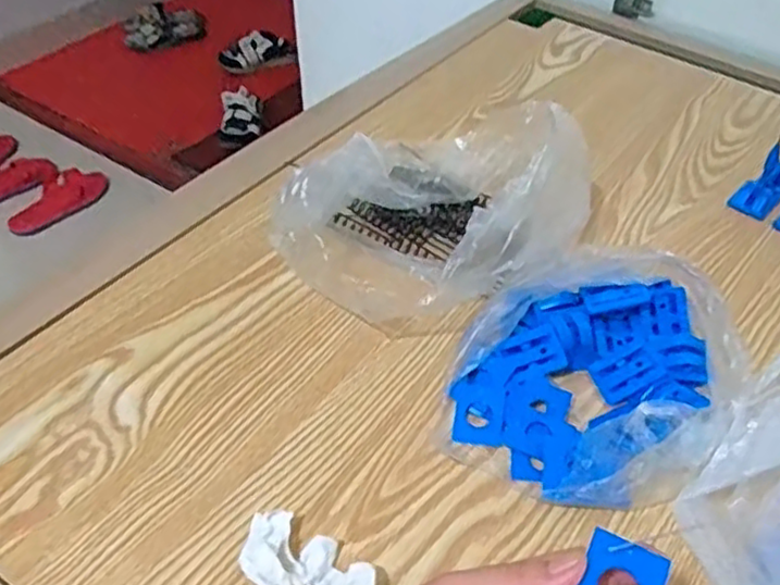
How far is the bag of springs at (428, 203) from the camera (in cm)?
55.6
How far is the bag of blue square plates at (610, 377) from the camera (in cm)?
48.6
